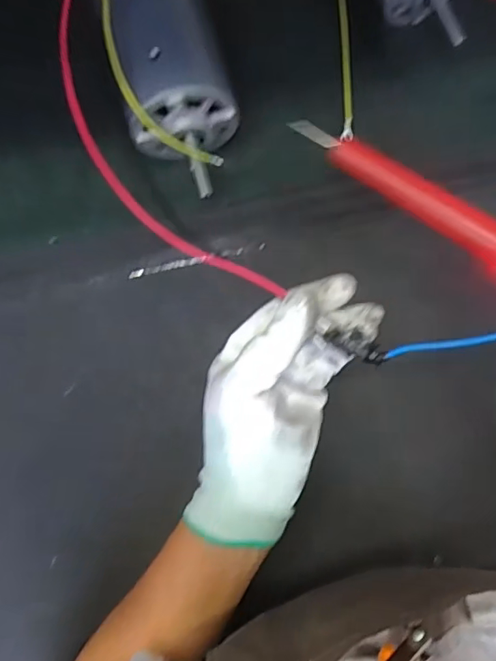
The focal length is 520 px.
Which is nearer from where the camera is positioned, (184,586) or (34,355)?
(184,586)

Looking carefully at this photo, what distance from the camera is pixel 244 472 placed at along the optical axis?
29.6 cm

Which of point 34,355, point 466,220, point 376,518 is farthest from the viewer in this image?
point 34,355

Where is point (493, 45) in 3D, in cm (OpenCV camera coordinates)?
(22.2, -25.3, 46.1)

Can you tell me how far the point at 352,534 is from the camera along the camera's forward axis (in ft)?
1.337

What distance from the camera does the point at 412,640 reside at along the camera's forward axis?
219 mm

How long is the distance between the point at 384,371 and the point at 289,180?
18.0 centimetres

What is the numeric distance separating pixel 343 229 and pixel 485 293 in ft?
0.439

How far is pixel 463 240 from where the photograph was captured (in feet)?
1.206

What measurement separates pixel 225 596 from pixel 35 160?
0.368 metres

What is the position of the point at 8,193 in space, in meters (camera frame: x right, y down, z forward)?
(-0.188, -0.107, 0.463)

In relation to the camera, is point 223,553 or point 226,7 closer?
point 223,553

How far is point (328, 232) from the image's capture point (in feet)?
1.459

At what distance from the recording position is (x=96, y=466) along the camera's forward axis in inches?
17.02

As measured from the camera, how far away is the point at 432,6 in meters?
0.443

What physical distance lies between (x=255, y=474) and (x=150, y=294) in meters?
0.206

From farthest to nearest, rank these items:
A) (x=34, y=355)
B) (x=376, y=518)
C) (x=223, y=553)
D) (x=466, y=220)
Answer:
(x=34, y=355) > (x=376, y=518) > (x=466, y=220) > (x=223, y=553)

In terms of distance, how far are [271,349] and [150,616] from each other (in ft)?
0.592

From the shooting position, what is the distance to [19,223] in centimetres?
46.0

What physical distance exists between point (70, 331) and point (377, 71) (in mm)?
346

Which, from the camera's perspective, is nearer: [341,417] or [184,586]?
[184,586]

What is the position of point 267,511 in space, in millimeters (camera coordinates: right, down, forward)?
(13, 110, 304)

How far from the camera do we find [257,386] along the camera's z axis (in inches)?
11.84
